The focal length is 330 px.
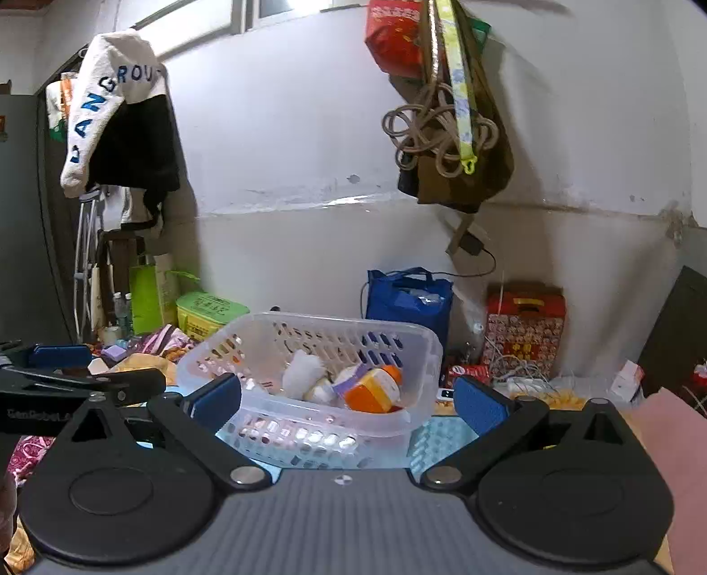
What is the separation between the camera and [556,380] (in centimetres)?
95.9

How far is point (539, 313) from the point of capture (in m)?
0.901

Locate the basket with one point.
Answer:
[334,321]

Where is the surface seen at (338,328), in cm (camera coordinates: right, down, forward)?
(-2.0, 5.5, 44.4)

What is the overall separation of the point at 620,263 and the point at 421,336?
88.5cm

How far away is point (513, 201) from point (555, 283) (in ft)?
0.946

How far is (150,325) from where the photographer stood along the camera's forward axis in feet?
3.495

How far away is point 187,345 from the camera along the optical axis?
3.316 ft

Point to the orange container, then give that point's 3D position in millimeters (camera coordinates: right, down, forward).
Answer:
[375,393], at (25, 120, 367)

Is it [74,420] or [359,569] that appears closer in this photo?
[359,569]

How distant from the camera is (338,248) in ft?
3.461

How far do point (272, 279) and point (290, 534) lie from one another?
114.2 cm

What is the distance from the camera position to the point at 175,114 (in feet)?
3.415

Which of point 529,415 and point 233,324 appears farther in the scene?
point 233,324

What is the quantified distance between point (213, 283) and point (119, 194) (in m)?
0.683

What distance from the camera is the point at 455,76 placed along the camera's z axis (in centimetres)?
56.1

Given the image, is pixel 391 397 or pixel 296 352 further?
pixel 296 352

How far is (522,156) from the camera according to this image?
0.824 meters

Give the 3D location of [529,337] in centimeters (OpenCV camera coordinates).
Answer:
(54.8, 15.1, 92.9)
